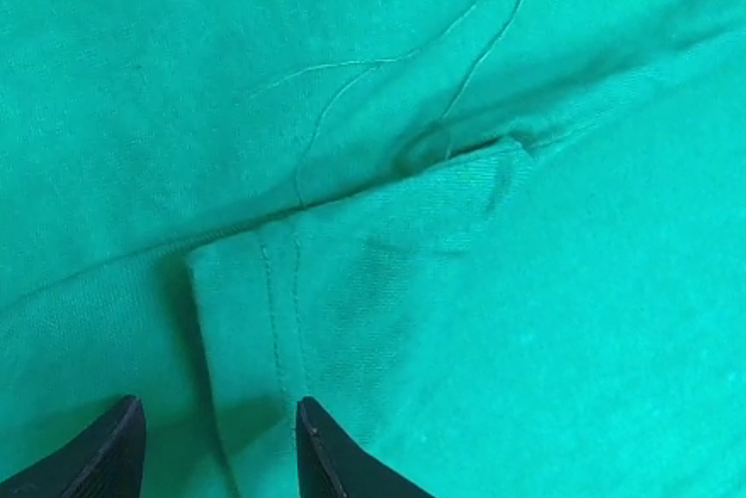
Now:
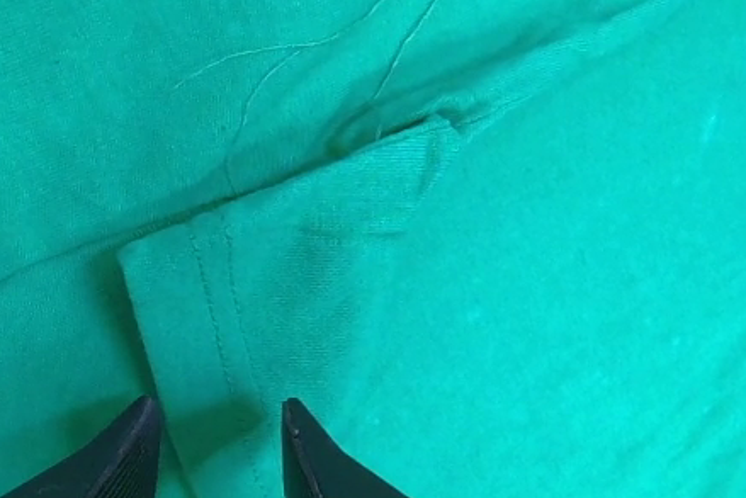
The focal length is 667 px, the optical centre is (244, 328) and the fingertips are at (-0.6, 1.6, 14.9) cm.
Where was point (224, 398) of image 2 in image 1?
[276, 406]
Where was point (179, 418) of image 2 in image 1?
[230, 425]
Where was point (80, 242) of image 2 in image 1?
[149, 243]
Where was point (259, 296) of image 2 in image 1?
[320, 307]
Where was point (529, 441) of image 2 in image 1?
[575, 468]
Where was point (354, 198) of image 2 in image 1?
[422, 214]
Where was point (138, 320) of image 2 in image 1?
[201, 323]
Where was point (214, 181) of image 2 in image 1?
[283, 191]
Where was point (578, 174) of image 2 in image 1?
[642, 202]
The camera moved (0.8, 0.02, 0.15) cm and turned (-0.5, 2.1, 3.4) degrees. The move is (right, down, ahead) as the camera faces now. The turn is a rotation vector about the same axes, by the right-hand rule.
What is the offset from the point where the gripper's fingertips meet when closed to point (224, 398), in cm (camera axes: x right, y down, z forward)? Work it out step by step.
Match in image 1: (276, 406)
Lens distortion: small
With the camera's turn undone = (276, 406) rotated by (0.5, -2.1, -3.4) degrees = (256, 399)
Shift in x = 256 - 224 = 32 px
Pixels from centre = 256 - 244 = 12 px
Depth = (focal length * move right - pixels from centre * move ahead) / shift = (667 * 0.8 - 12 * 0.15) / 32 = (533.6 - 1.8) / 32 = 531.8 / 32 = 16.6 cm
Right of the camera = (x - centre x) * depth / focal length = (224 - 244) * 16.6 / 667 = -0.5 cm
Down from the camera = (y - centre y) * depth / focal length = (398 - 328) * 16.6 / 667 = 1.7 cm
From the fingertips = (right, down, depth) - fingertips = (-0.5, 1.7, 16.6) - (-0.6, 1.6, 14.9) = (0.1, 0.1, 1.7) cm
Between the fingers? maybe
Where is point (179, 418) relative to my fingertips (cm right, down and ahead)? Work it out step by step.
Match in image 1: (230, 425)
Lens distortion: small
With the camera's turn undone = (230, 425) rotated by (0.5, -2.1, -3.4) degrees = (211, 421)
Shift in x = 211 - 179 = 32 px
Pixels from centre = 211 - 244 = -33 px
Depth = (focal length * move right - pixels from centre * move ahead) / shift = (667 * 0.8 - (-33) * 0.15) / 32 = (533.6 - (-4.95)) / 32 = 538.55 / 32 = 16.8 cm
Right of the camera = (x - centre x) * depth / focal length = (179 - 244) * 16.8 / 667 = -1.6 cm
Down from the camera = (y - centre y) * depth / focal length = (418 - 328) * 16.8 / 667 = 2.3 cm
From the fingertips = (right, down, depth) - fingertips = (-1.6, 2.3, 16.8) - (-0.6, 1.6, 14.9) = (-1.0, 0.7, 1.9) cm
Between the fingers? no
